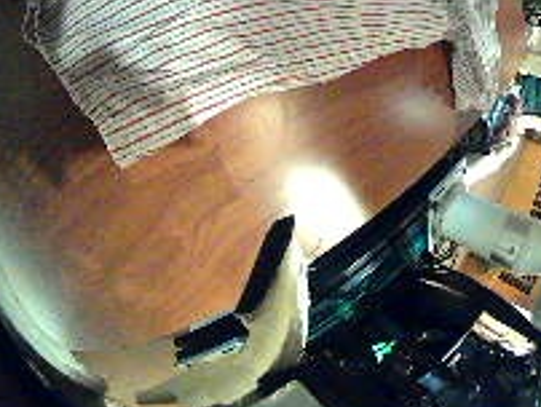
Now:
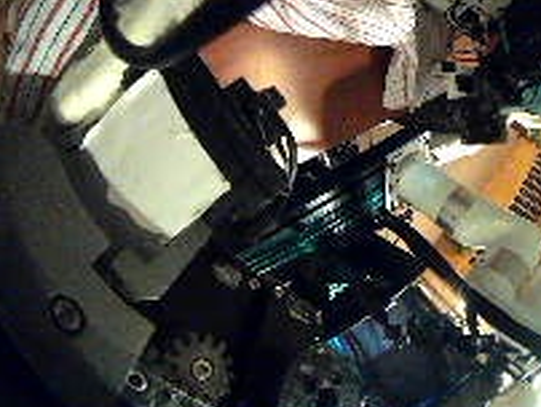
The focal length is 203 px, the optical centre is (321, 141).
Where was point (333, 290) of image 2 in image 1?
[379, 352]
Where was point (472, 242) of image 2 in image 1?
[531, 271]
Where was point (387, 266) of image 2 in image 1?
[435, 316]
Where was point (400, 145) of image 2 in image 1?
[441, 179]
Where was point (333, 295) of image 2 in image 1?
[381, 357]
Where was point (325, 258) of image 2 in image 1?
[369, 321]
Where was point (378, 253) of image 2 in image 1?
[425, 301]
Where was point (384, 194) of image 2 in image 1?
[427, 236]
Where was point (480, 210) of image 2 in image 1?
[537, 236]
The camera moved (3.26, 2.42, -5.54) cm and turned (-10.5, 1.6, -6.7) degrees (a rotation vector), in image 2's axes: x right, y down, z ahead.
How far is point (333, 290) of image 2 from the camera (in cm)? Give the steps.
Match in image 1: (379, 352)
Lens distortion: too large to triangulate
Depth: about 38.2 cm
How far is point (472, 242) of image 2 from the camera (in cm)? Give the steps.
Match in image 1: (531, 271)
Lens distortion: too large to triangulate
Depth: about 26.5 cm
